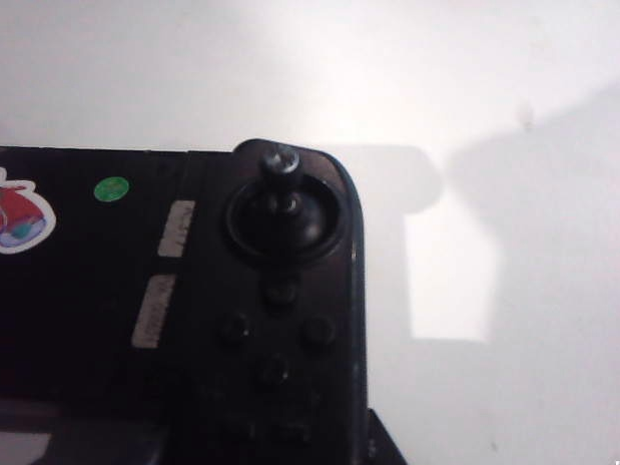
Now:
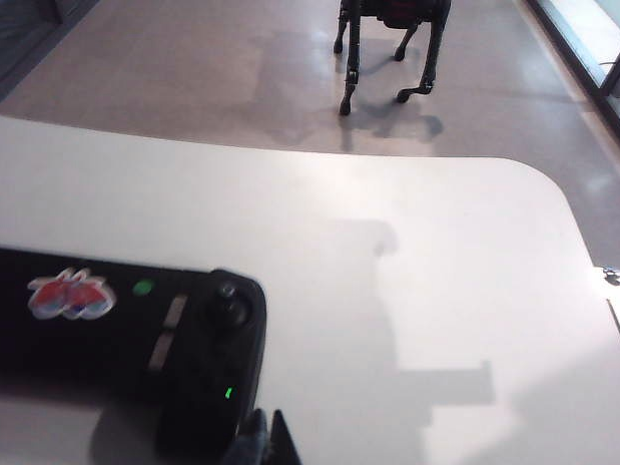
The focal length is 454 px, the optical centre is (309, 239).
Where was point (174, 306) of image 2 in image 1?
[173, 221]
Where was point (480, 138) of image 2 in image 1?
hidden
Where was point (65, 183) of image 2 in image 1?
out of view
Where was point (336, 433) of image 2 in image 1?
[519, 440]
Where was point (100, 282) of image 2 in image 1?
[32, 184]
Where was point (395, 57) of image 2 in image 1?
out of view
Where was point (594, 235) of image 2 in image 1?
out of view
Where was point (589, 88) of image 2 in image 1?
out of view
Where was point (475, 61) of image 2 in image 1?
out of view
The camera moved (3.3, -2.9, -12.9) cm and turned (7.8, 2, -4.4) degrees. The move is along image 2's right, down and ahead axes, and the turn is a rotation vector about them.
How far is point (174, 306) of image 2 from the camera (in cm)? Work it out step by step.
Same point in image 1: (173, 221)
Lens distortion: small
With the camera's turn undone = (173, 221) rotated by (-7.8, -2, 4.4) degrees = (155, 272)
Parallax in y = 272 − 306 = -34 px
Pixels from centre = 272 − 239 = 33 px
Depth = (focal length × move down − pixels from centre × move ahead) ÷ parallax = (454 × (-2.9) − 33 × (-12.9)) ÷ (-34) = (-1316.6 − (-425.7)) ÷ (-34) = -890.9 ÷ (-34) = 26.2 cm
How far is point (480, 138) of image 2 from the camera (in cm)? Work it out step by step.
Same point in image 1: hidden, so can't triangulate
Estimated depth ≈ 166.1 cm
